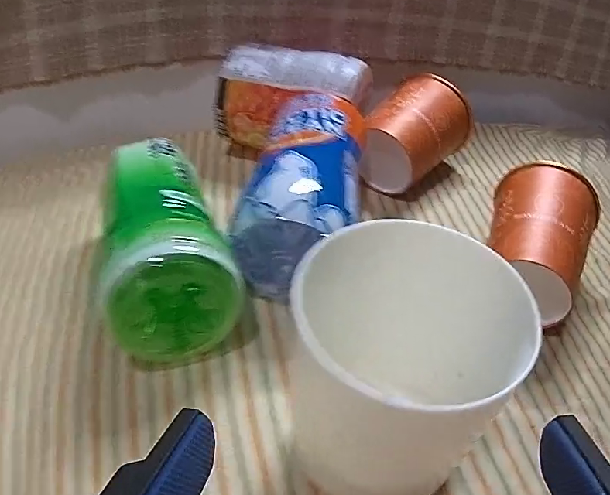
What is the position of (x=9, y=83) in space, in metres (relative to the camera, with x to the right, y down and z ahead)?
(-0.241, -0.135, 0.315)

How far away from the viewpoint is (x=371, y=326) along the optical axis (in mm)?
175

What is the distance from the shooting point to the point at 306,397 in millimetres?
137

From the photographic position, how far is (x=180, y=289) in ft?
0.639

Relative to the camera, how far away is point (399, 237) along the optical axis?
0.521 ft

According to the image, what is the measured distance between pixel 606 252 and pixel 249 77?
29.1 cm

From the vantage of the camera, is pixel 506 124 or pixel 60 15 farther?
pixel 506 124

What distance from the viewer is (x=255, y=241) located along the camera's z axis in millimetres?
227

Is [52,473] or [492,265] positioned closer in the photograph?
[492,265]

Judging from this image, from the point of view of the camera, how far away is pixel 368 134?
0.312 metres

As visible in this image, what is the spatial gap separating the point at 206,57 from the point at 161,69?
0.037 m

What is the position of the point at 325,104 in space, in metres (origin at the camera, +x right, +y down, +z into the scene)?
(0.011, -0.089, 0.289)

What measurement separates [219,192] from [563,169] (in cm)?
22.8

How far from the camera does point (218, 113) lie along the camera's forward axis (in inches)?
12.85

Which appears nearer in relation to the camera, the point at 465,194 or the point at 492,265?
the point at 492,265

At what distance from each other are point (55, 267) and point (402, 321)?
0.212 m

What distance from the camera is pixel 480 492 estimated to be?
17.7 centimetres
